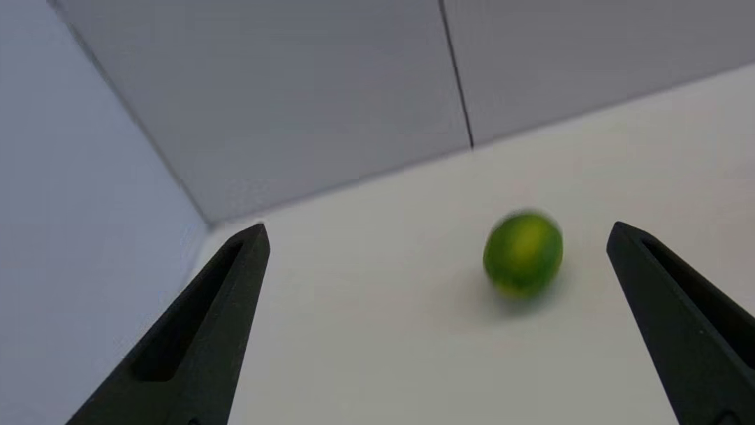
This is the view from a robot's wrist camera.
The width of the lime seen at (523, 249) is 0.063 m.
